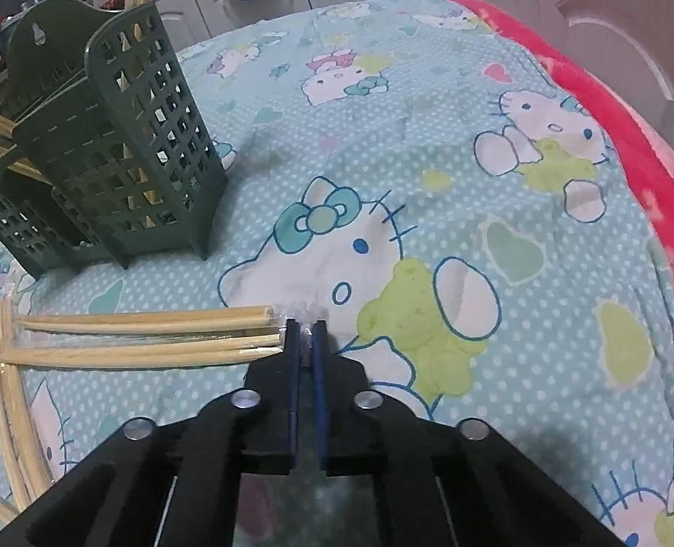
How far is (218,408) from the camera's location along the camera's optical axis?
74 mm

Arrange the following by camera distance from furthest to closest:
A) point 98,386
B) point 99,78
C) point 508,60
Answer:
point 508,60 → point 98,386 → point 99,78

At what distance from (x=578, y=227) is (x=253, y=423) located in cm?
15.6

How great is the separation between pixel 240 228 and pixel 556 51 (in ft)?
1.137

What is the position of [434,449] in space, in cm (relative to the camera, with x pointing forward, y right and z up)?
(7.0, 2.3, -4.0)

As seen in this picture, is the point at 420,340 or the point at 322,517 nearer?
the point at 322,517

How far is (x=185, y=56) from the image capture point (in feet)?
1.461

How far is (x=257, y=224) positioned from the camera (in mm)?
173

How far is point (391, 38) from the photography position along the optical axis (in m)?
0.294

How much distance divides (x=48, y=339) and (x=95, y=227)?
0.268 ft

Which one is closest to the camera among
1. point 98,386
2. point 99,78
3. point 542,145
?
point 99,78

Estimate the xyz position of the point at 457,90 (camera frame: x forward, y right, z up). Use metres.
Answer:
(0.212, 0.090, 0.129)

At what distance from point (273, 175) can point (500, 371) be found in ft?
0.518

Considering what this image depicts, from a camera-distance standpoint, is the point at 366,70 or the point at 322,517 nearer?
the point at 322,517

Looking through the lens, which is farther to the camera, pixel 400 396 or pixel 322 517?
pixel 400 396

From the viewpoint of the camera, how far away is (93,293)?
0.555 feet

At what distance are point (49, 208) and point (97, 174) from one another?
65 millimetres

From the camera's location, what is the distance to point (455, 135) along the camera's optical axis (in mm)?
182

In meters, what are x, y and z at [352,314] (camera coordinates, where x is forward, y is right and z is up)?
(0.134, 0.006, -0.016)

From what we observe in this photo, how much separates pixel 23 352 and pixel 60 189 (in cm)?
10.9

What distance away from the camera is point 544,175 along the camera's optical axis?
0.499ft

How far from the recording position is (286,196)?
0.594 feet

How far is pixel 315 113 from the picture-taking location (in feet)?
0.747
